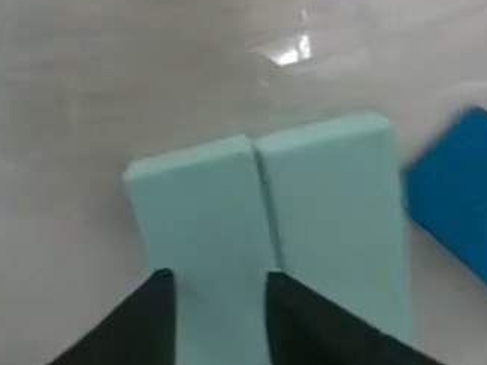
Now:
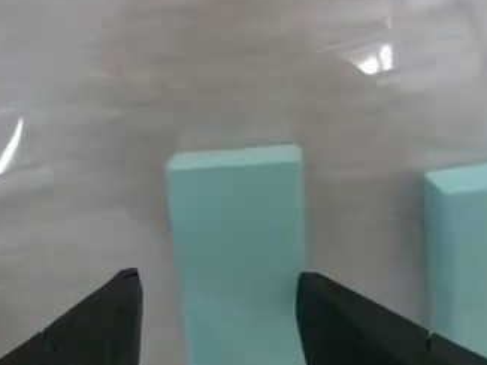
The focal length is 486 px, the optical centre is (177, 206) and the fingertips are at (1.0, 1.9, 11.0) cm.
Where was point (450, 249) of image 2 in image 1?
[279, 205]
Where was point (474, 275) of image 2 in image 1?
[305, 228]
